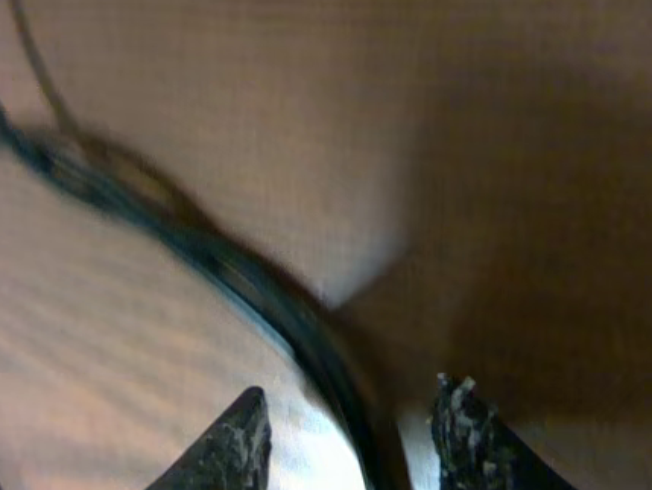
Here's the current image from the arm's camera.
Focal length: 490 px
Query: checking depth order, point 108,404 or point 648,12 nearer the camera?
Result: Point 648,12
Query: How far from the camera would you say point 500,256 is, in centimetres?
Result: 9 centimetres
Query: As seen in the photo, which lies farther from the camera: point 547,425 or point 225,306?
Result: Point 225,306
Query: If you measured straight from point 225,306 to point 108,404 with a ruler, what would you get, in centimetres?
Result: 5 centimetres
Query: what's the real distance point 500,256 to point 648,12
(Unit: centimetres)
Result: 4 centimetres
